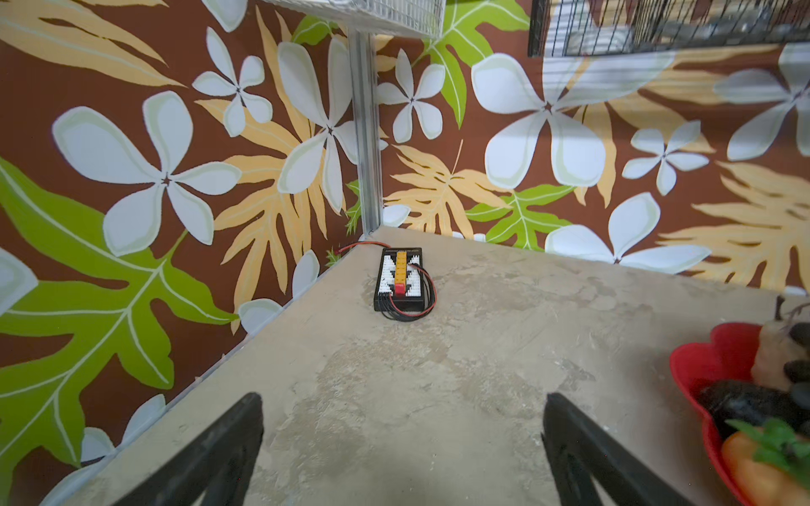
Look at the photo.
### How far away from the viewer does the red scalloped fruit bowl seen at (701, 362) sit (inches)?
9.6 inches

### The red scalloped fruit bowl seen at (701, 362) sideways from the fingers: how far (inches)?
10.2 inches right

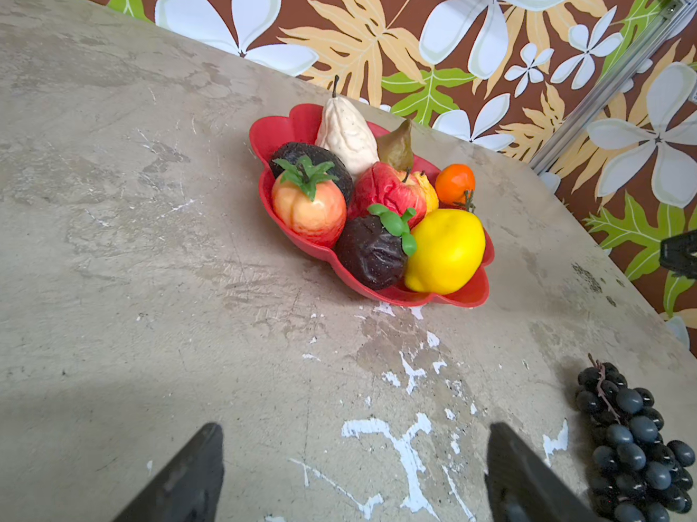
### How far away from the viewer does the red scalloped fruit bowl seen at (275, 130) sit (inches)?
12.8 inches

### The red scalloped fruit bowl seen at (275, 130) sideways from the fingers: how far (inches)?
2.7 inches left

